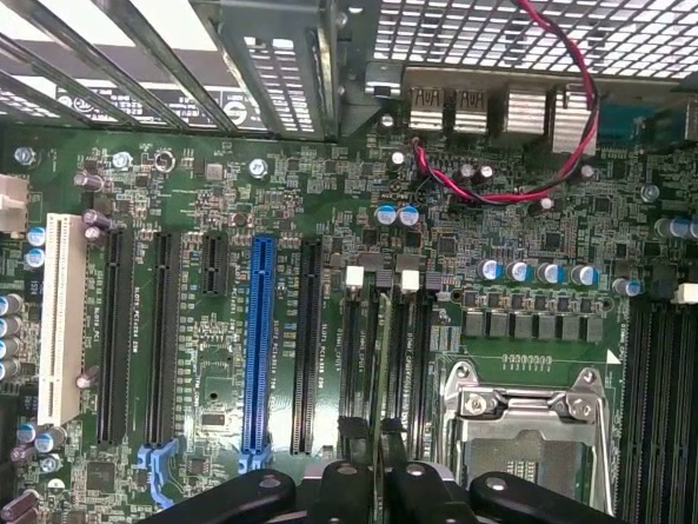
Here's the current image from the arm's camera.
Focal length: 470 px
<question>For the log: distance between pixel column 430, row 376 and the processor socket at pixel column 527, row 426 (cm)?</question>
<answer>4.5</answer>
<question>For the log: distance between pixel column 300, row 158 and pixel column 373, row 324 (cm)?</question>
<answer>7.8</answer>
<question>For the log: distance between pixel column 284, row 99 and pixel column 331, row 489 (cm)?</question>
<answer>11.4</answer>
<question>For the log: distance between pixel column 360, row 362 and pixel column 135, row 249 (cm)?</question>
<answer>10.8</answer>
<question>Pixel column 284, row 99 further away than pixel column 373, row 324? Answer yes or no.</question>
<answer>no</answer>
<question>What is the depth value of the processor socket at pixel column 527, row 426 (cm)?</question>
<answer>19.5</answer>
